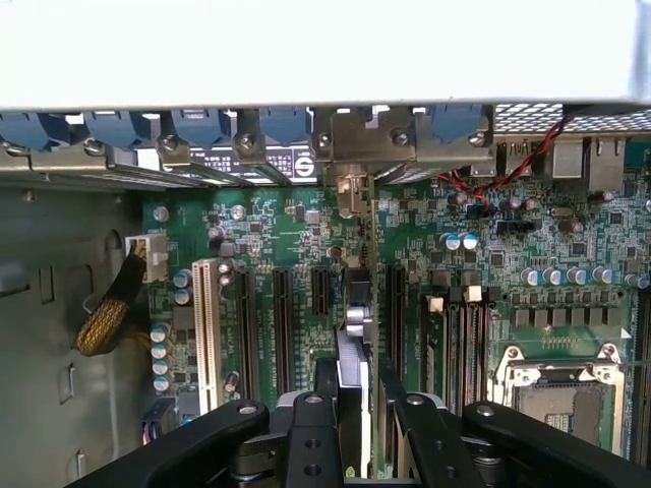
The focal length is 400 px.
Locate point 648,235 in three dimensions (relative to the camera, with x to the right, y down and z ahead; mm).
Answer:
(180, -7, 220)

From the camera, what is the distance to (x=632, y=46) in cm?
6.4

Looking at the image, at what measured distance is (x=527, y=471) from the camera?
89mm

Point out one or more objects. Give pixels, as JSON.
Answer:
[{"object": "gpu", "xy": [355, 355]}]

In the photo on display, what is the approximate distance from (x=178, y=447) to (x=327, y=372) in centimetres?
5.8

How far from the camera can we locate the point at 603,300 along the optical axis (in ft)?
0.728

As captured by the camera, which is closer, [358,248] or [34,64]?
[34,64]

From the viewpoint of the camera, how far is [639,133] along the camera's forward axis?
0.595 feet

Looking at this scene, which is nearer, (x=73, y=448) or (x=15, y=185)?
(x=15, y=185)

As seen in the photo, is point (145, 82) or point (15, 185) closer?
point (145, 82)

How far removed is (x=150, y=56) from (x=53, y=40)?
0.015m

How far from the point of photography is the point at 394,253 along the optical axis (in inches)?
8.63

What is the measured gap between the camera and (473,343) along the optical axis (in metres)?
0.222

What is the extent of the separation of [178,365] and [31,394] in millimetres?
84

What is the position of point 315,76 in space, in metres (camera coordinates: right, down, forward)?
(-0.001, -0.027, 0.063)

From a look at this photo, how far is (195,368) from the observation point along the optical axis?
0.734 feet

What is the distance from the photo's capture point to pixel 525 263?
0.724 feet

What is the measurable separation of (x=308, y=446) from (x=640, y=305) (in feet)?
0.748
